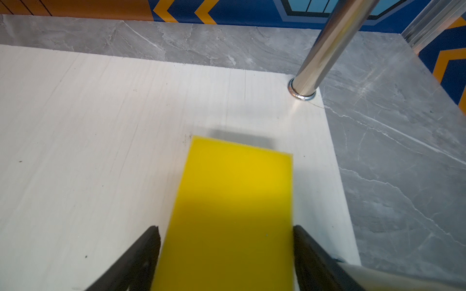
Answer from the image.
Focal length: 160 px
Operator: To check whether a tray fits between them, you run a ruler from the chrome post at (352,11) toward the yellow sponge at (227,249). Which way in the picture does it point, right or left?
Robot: Left
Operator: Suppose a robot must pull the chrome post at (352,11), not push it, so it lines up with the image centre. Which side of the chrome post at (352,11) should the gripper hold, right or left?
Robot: Left
